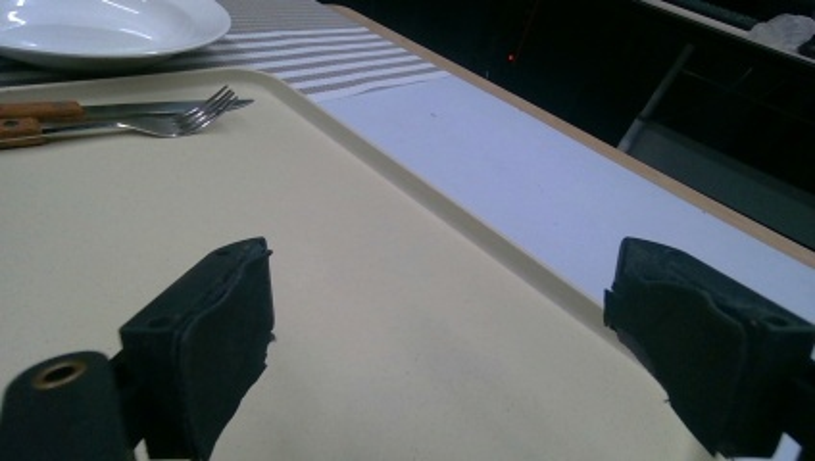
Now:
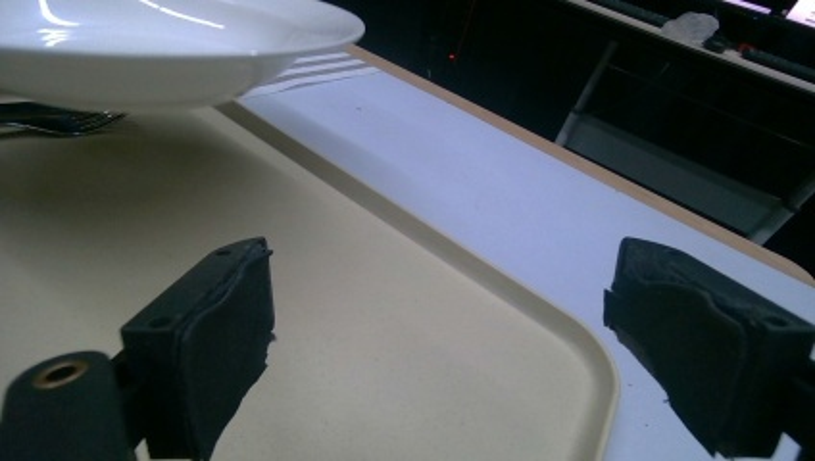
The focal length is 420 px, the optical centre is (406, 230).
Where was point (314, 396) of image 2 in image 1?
[400, 417]
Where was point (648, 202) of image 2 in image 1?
[737, 225]
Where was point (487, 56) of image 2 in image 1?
[548, 58]
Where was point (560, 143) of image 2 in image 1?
[622, 148]
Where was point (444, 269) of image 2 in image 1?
[525, 289]
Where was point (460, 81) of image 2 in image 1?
[518, 83]
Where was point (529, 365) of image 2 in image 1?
[619, 401]
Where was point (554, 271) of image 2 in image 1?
hidden
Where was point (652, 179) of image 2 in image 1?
[723, 193]
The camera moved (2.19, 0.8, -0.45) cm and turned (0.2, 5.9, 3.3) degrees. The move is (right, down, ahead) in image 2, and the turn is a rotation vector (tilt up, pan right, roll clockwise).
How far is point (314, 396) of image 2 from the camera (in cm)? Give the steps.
Match in image 1: (400, 417)
Lens distortion: small
With the camera's turn undone = (400, 417) rotated by (-0.2, -5.9, -3.3) degrees = (367, 421)
Shift in x = 367 − 314 = 53 px
Pixels from centre = 367 − 406 = -39 px
Depth = (focal length × move right − pixels from centre × move ahead) / shift = (420 × 2.19 − (-39) × (-0.45)) / 53 = (919.8 − 17.55) / 53 = 902.25 / 53 = 17.0 cm
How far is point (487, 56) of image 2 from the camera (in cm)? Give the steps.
Match in image 1: (548, 58)
Lens distortion: small
With the camera's turn undone = (548, 58) rotated by (-0.2, -5.9, -3.3) degrees = (491, 58)
Shift in x = 491 − 487 = 4 px, too small to triangulate
Depth by eye ≈ 176.7 cm
